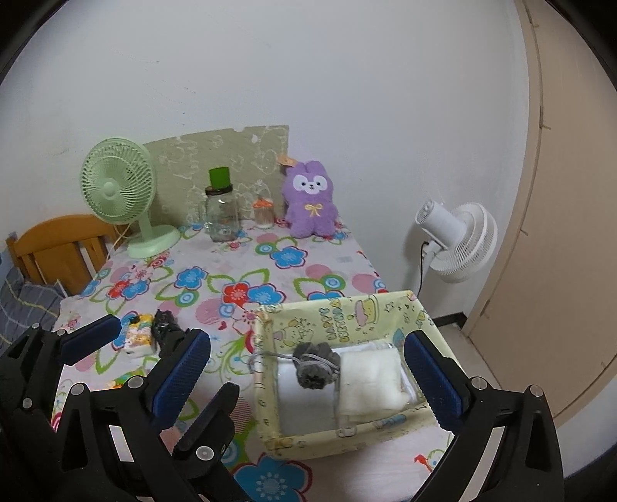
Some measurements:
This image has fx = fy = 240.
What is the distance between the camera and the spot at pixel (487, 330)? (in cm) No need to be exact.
99

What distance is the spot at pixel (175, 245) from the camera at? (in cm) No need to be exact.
58

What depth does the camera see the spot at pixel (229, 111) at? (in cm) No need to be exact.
53

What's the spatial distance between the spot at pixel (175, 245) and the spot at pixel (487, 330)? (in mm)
1481

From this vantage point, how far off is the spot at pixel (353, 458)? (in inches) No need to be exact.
8

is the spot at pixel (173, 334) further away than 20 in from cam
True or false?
false

